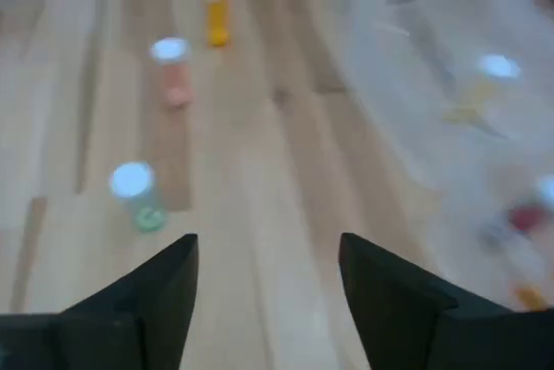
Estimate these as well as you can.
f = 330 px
I'm aiming for the green bottle at pixel column 135, row 190: left or right from here?
Options: right | left
-> left
Along the approach axis only, how far from the fingertips to the green bottle at pixel column 135, row 190?
Options: 0.146 m | 0.207 m | 0.294 m | 0.103 m
-> 0.103 m
